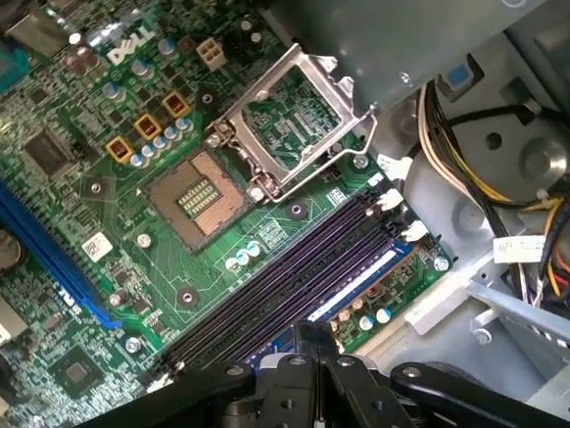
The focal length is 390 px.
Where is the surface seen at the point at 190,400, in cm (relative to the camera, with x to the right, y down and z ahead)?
(-2.3, 4.4, 9.2)

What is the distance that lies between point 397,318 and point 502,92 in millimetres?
144

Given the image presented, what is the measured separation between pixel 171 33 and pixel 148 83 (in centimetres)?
2.9

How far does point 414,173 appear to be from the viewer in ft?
0.719

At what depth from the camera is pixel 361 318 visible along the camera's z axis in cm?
20.4

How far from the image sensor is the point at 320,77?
18.2cm

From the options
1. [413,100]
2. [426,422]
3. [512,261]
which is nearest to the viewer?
[426,422]

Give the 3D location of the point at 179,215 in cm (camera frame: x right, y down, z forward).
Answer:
(-5.5, 0.1, 20.2)

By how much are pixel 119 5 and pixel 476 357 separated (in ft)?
0.924

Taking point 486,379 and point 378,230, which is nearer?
point 378,230

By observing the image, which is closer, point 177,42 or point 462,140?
point 177,42

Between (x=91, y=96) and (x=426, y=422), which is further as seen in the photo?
(x=91, y=96)

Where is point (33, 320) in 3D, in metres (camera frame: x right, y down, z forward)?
(-0.133, 0.057, 0.203)

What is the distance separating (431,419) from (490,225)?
15.6 centimetres

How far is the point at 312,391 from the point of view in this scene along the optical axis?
9.6 cm

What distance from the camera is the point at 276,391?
95 millimetres

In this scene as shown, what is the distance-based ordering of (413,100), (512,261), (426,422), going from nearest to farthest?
(426,422)
(512,261)
(413,100)

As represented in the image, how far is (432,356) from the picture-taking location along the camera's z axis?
0.230 metres

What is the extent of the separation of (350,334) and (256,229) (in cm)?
7.7

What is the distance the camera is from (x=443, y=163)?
0.212m

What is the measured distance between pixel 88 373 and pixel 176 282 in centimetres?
6.9

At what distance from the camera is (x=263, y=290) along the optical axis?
20.3 cm

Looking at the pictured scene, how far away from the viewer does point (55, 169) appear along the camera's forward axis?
19.8cm
